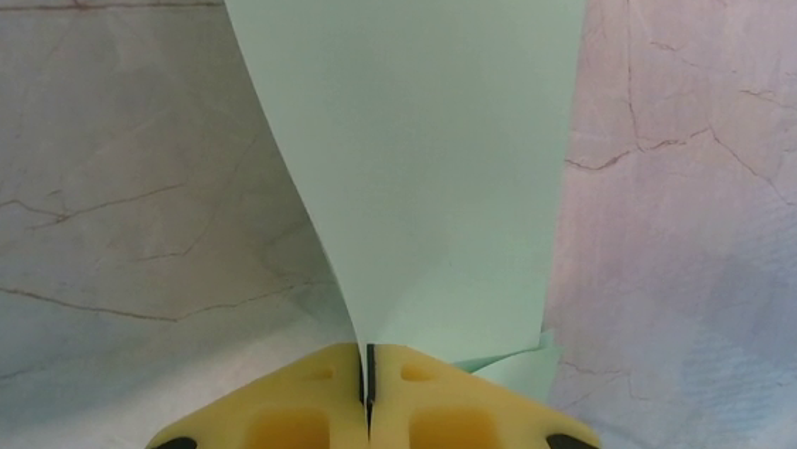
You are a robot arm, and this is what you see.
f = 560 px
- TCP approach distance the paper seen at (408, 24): 3.1cm
